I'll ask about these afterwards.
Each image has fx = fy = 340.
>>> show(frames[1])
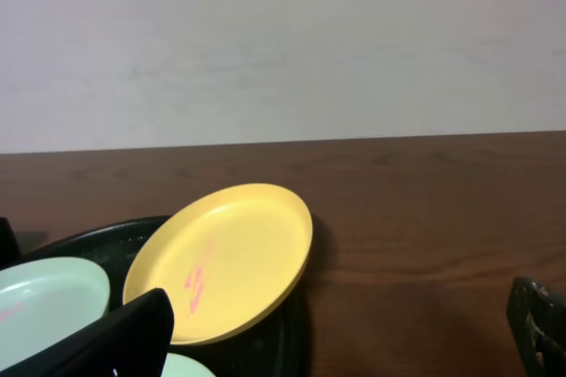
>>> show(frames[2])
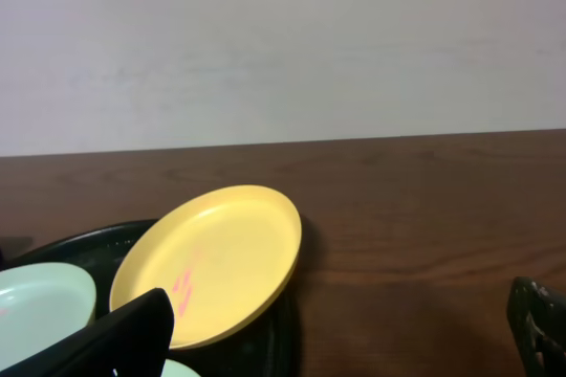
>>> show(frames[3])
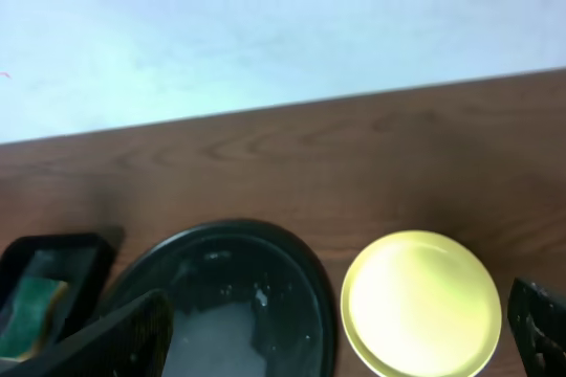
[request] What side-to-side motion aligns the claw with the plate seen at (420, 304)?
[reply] Right 11.2 centimetres
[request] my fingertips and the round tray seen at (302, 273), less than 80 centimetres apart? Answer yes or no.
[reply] Yes
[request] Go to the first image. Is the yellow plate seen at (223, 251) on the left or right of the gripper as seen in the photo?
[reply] Left
